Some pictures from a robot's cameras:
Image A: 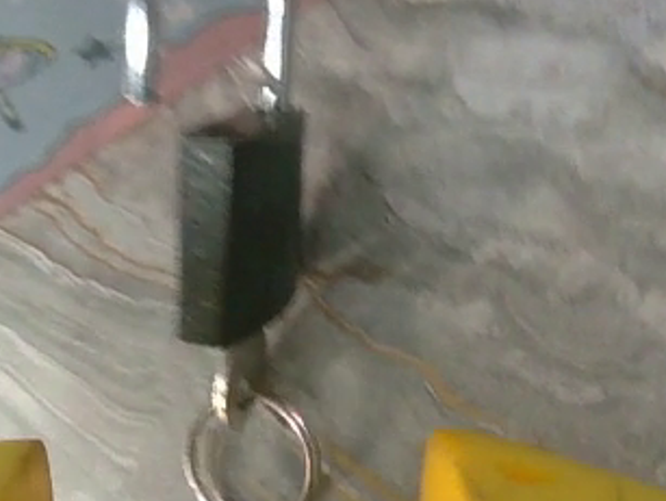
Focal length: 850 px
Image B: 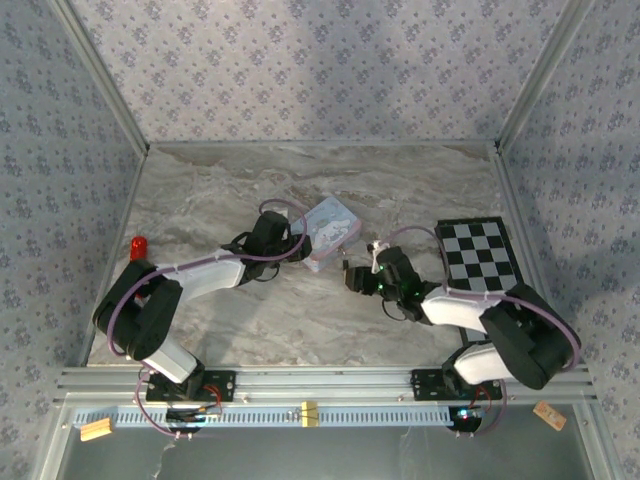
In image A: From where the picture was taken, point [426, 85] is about 0.139 m away.
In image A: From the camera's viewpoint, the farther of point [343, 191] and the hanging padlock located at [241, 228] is point [343, 191].
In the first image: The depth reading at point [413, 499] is 0.128 m.
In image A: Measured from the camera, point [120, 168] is 0.159 m away.
